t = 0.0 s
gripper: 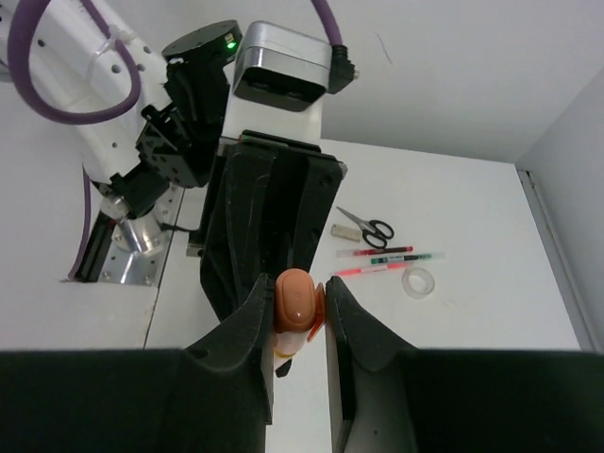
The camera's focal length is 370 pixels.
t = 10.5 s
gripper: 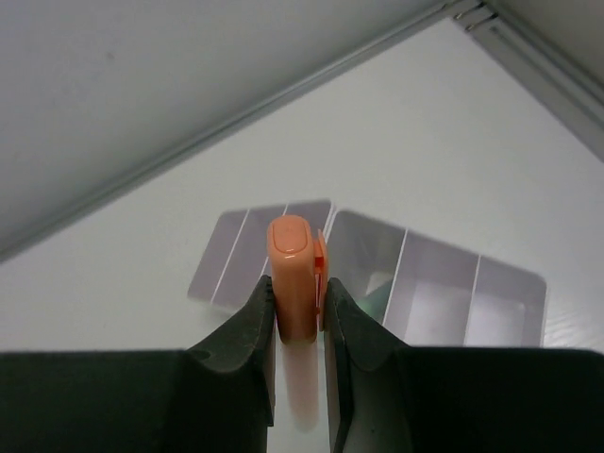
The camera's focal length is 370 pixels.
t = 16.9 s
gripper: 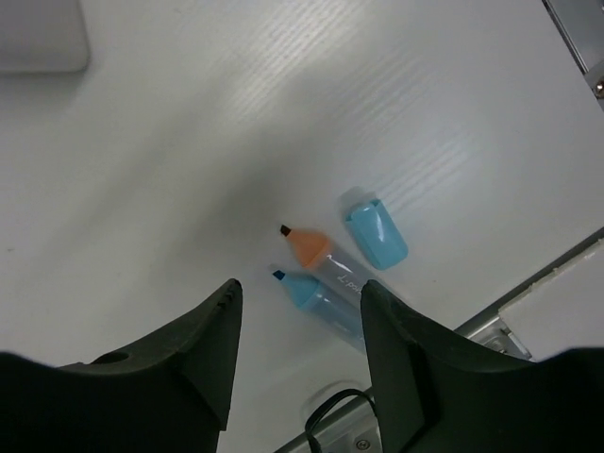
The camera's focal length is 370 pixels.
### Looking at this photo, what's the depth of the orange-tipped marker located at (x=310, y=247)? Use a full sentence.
The orange-tipped marker located at (x=310, y=247) lies at roughly 220mm from the camera.

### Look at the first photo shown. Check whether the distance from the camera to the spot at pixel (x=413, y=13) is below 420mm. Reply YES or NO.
NO

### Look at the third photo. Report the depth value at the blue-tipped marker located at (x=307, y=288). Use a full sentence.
The blue-tipped marker located at (x=307, y=288) appears at a camera distance of 228mm.

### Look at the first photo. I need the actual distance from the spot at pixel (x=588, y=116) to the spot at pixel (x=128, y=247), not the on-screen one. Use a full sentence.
Going straight from the spot at pixel (x=588, y=116) to the spot at pixel (x=128, y=247) covers 899mm.

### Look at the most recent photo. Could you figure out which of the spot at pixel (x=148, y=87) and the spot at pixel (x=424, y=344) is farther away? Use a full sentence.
Ranking the spot at pixel (x=148, y=87) and the spot at pixel (x=424, y=344) by depth, the farther comes out as the spot at pixel (x=148, y=87).

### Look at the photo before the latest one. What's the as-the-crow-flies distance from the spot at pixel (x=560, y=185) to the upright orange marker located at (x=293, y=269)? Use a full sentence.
Measured point to point, the spot at pixel (x=560, y=185) and the upright orange marker located at (x=293, y=269) are 348mm apart.

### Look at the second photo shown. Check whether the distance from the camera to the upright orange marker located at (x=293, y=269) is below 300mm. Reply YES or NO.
YES

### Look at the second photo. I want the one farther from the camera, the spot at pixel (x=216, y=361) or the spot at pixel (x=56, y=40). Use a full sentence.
Looking at the spot at pixel (x=216, y=361) and the spot at pixel (x=56, y=40), the one further back is the spot at pixel (x=56, y=40).

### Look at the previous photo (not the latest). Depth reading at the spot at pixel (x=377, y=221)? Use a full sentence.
The spot at pixel (x=377, y=221) lies at roughly 260mm from the camera.

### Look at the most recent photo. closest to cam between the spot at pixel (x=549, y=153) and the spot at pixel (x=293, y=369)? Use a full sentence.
Of the spot at pixel (x=549, y=153) and the spot at pixel (x=293, y=369), the lower depth value goes to the spot at pixel (x=549, y=153).

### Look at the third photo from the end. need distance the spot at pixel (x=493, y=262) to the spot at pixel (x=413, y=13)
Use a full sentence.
Going straight from the spot at pixel (x=493, y=262) to the spot at pixel (x=413, y=13) covers 469mm.

